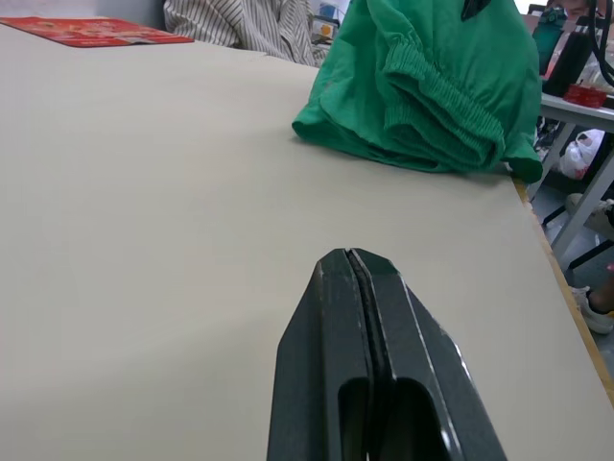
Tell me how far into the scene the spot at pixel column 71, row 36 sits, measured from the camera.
Approximately 58.7cm

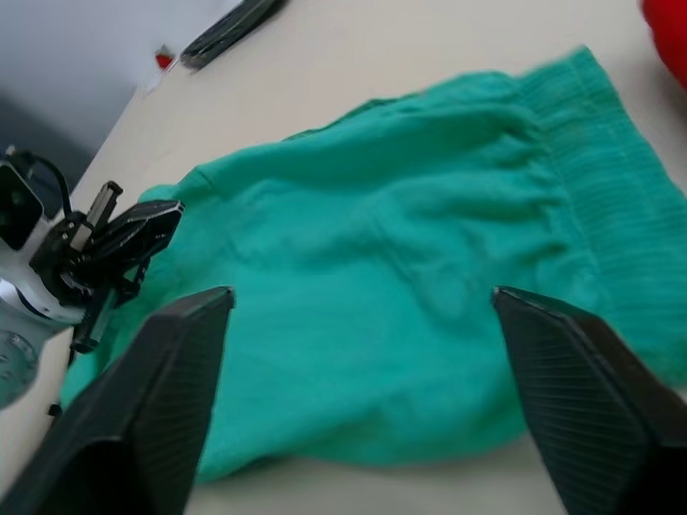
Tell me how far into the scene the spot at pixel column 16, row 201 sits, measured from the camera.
Approximately 25.2cm

